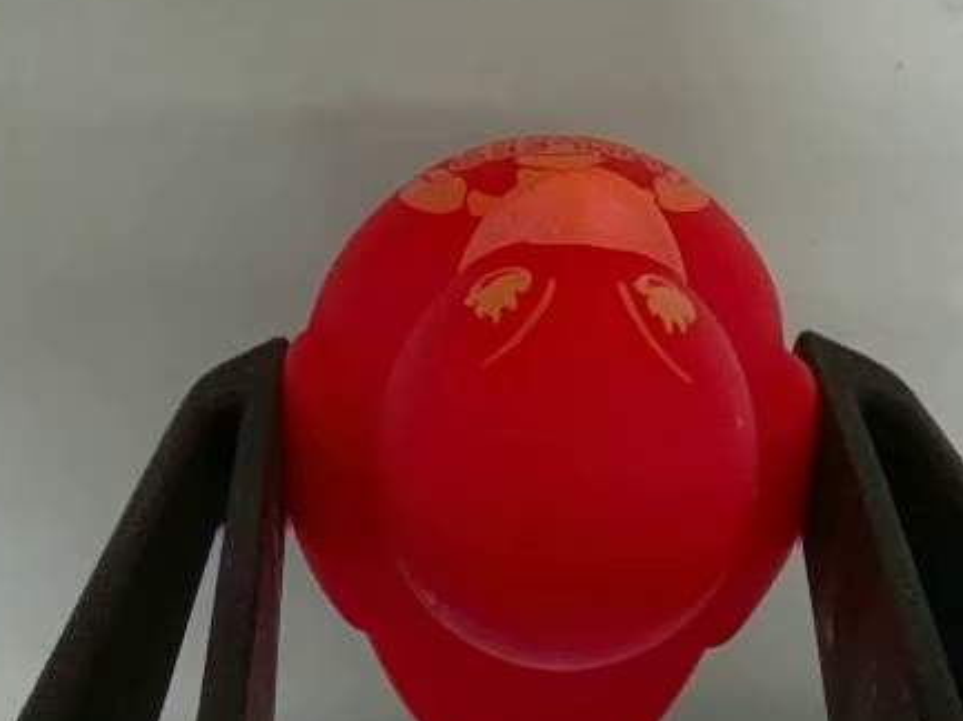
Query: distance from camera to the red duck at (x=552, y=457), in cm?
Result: 11
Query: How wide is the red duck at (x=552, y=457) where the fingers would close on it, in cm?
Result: 5
